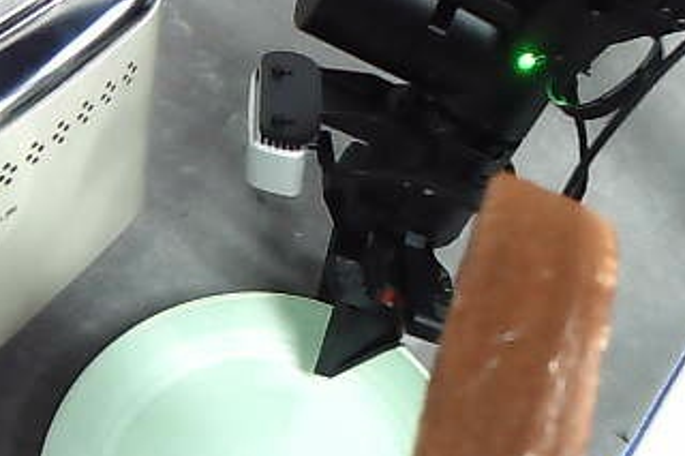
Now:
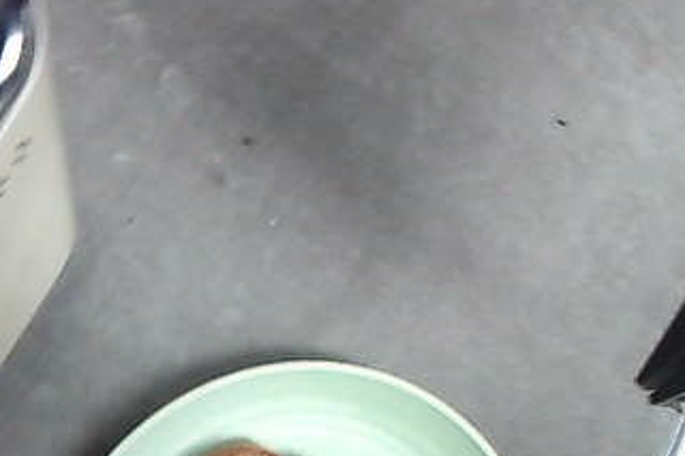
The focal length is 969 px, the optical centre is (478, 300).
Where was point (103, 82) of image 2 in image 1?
[182, 116]
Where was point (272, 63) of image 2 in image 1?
hidden
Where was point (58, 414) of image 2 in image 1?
[99, 345]
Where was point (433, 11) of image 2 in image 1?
hidden
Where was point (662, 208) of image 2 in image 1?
[626, 282]
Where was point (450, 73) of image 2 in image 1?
hidden
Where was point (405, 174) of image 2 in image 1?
hidden
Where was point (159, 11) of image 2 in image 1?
[235, 75]
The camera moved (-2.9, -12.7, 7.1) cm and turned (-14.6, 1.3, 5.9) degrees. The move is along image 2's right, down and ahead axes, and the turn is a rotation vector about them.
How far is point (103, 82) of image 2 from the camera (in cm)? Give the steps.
In image 1: (182, 116)
Lens distortion: small
Corrected for the turn = (182, 116) rotated by (14.6, -1.3, -5.9) degrees = (100, -124)
Disparity in y = -124 − 82 = -206 px
Pixels from centre = -124 − 300 = -424 px
Depth = (focal length × move down − pixels from centre × move ahead) / disparity = (969 × (-12.7) − (-424) × 7.1) / (-206) = (-12306.3 − (-3010.4)) / (-206) = -9295.9 / (-206) = 45.1 cm
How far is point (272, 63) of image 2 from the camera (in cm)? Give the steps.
In image 1: hidden, so can't triangulate
Depth ≈ 48.2 cm
